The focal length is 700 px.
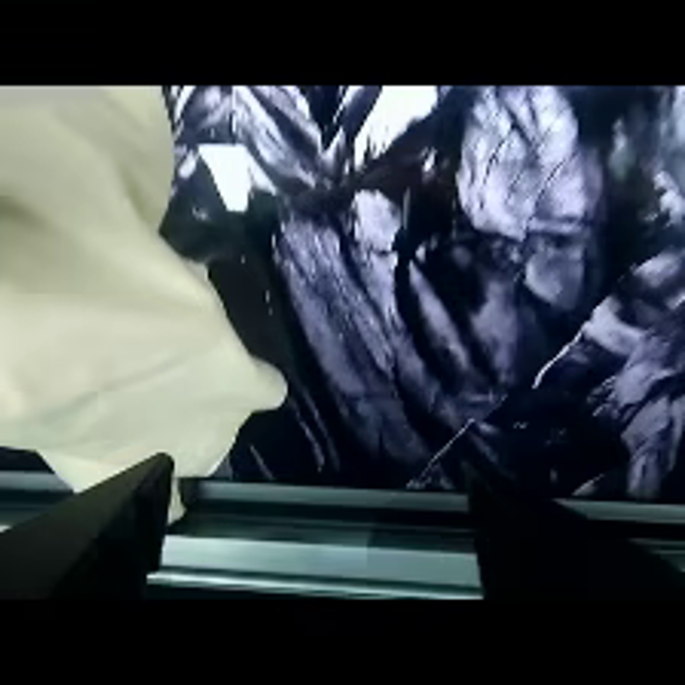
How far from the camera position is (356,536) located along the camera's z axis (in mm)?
441

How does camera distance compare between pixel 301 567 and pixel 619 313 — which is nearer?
pixel 619 313

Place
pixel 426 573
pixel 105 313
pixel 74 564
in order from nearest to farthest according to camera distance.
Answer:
1. pixel 74 564
2. pixel 105 313
3. pixel 426 573

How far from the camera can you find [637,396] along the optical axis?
38.3 cm

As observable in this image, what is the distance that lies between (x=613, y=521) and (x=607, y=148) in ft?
0.689

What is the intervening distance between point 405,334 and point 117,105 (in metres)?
0.195

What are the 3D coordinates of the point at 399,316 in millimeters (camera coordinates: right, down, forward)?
(56, -35, 388)

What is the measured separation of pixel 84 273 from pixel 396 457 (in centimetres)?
20.5

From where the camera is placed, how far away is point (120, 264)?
1.193 feet

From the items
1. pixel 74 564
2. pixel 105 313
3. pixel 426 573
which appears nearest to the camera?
pixel 74 564

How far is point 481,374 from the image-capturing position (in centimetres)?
39.2

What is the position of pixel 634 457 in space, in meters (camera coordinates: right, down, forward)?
(0.189, 0.043, 0.396)

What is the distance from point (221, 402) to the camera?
410 mm

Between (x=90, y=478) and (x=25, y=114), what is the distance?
8.09 inches

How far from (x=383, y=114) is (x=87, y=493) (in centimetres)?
28.4

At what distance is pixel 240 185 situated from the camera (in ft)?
1.232

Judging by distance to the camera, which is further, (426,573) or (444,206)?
(426,573)

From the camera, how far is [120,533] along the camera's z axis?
12.9cm

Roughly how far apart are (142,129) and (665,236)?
0.273 meters

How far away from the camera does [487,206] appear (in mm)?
361

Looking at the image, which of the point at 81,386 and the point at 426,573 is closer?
the point at 81,386

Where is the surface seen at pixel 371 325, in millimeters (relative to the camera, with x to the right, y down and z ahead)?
(41, -31, 392)

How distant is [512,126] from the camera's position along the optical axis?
0.348 meters
